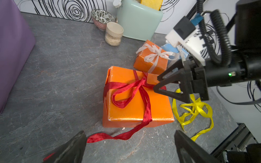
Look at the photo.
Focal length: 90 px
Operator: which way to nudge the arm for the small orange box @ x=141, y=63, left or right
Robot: right
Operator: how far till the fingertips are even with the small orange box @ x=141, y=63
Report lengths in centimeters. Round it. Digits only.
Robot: 33
